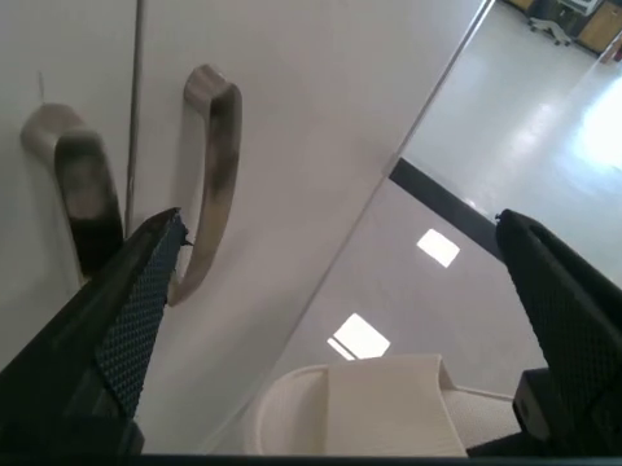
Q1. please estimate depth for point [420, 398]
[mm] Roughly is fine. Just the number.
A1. 266

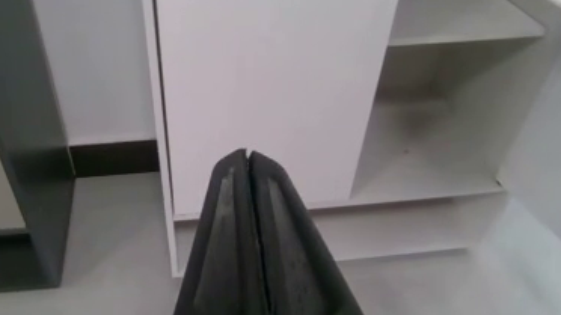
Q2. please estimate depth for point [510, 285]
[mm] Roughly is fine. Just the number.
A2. 743

